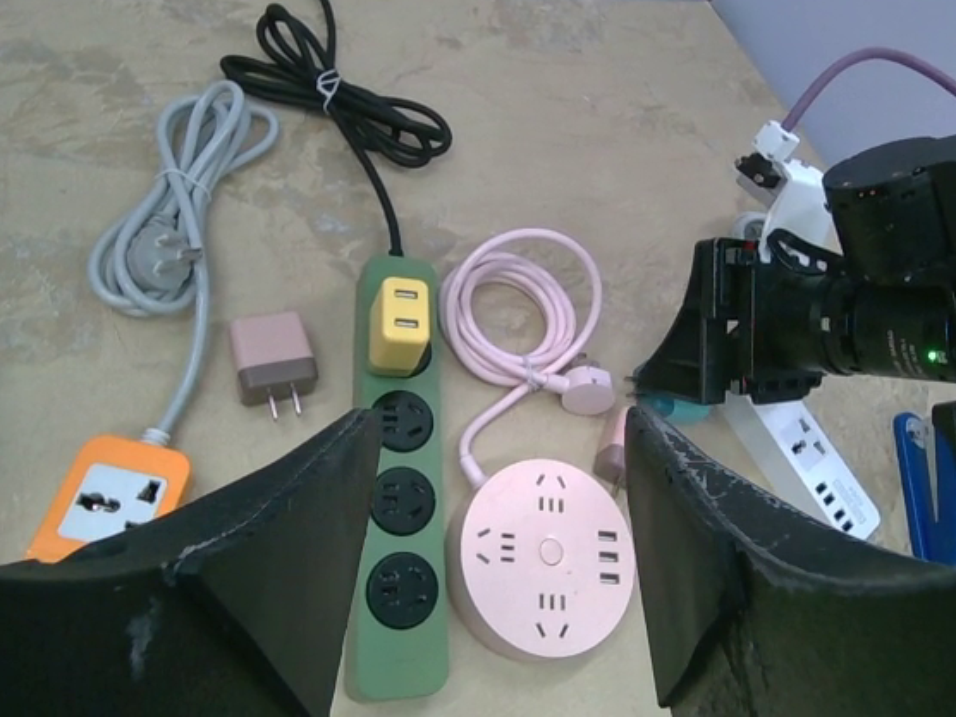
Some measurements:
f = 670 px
**To get the yellow plug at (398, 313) onto the green power strip, is the required image direction down or up?**
down

**I'm curious, is the yellow plug wider than 0.02 m? True or false?**
true

